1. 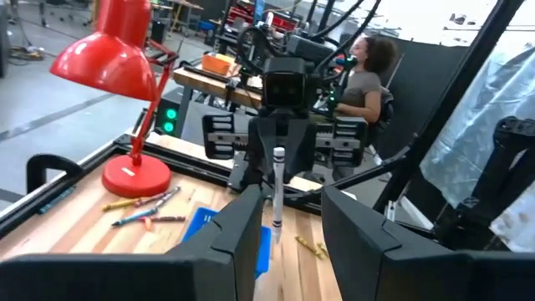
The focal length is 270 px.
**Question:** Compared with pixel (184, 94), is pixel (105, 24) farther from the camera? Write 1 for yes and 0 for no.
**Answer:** 0

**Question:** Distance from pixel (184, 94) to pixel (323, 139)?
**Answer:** About 5.2 ft.

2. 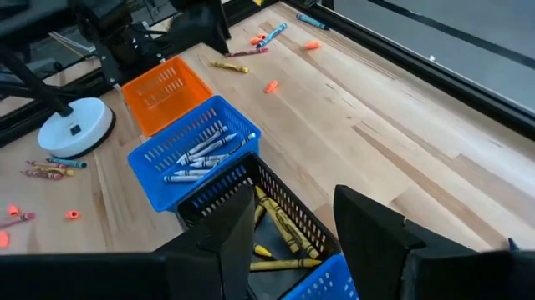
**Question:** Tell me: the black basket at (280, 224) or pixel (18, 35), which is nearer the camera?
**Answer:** The black basket at (280, 224).

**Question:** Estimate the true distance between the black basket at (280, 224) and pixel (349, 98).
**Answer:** About 0.7 ft.

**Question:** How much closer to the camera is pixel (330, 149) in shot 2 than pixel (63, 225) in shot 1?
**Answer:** 0.3 ft.

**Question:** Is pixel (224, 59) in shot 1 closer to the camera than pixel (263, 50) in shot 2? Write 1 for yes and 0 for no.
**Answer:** 0

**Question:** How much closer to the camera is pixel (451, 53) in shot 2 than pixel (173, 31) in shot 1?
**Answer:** 13.0 ft.

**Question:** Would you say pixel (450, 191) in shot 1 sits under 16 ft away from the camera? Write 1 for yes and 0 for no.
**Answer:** 1

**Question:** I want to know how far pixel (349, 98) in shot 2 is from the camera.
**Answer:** About 1.4 ft.

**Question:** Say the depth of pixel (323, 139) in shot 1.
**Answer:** About 1.0 ft.

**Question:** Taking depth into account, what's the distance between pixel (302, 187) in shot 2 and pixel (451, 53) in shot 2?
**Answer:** About 5.7 ft.

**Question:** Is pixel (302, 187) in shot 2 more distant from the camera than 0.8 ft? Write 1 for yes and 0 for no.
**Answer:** 1

